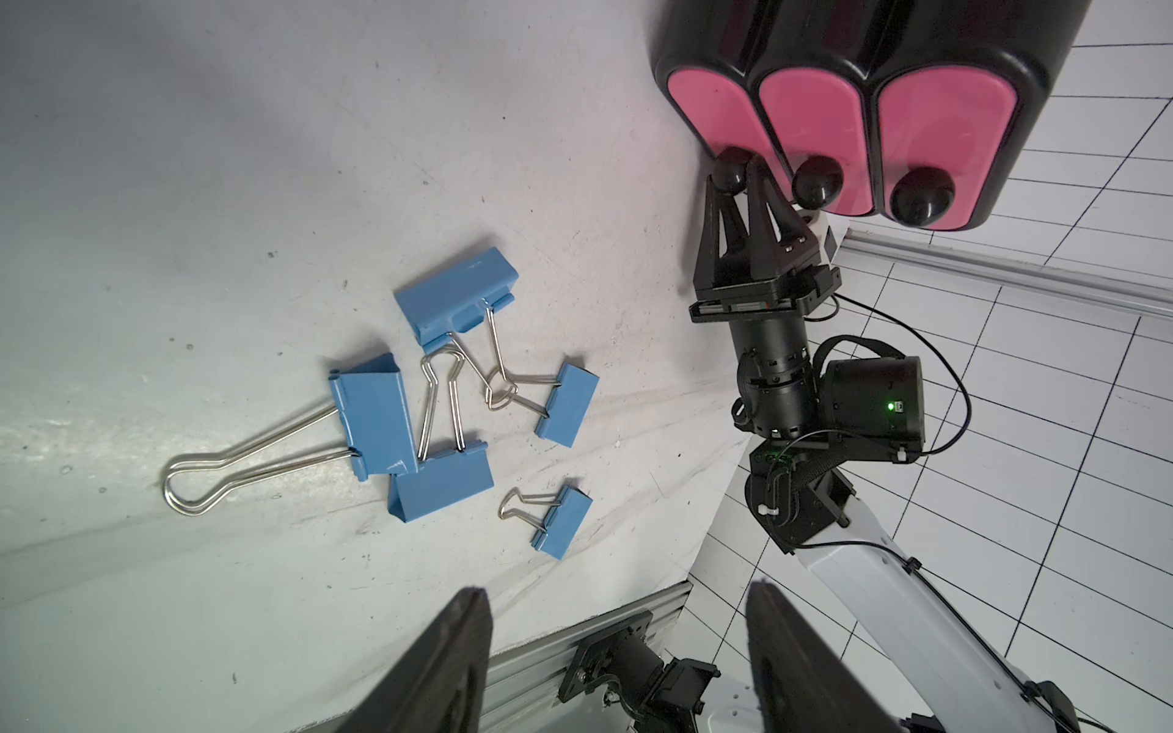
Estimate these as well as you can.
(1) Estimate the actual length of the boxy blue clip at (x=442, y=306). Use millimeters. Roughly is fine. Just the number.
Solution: 53
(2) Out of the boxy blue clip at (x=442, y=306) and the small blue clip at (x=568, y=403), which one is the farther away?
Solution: small blue clip
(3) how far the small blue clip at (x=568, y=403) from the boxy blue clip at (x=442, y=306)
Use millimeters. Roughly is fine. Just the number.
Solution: 121
